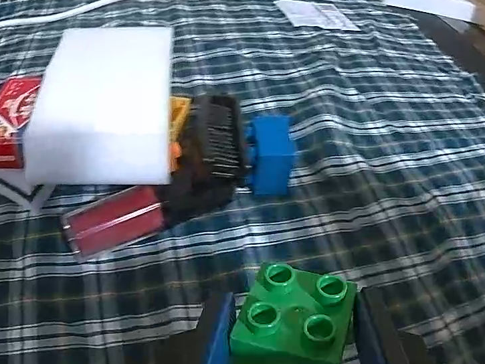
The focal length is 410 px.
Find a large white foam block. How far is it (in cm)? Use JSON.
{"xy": [98, 121], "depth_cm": 13.9}
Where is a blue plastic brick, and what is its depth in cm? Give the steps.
Location: (273, 152)
Endpoints: (270, 114), (274, 195)
Size in pixels = √((274 - 270)² + (195 - 114)²) = 81 px
Actual size ≈ 4.5 cm
Distance = focal length · actual size / size in pixels = 410 · 4.5 / 81 = 22.8 cm
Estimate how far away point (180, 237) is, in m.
0.198
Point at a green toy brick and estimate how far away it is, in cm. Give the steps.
Location: (292, 326)
Endpoints: (239, 313), (347, 338)
Size in pixels = √((347 - 239)² + (338 - 313)²) = 111 px
Actual size ≈ 3.0 cm
Distance = focal length · actual size / size in pixels = 410 · 3.0 / 111 = 11.1 cm
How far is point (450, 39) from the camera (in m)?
0.459
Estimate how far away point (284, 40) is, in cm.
37.1
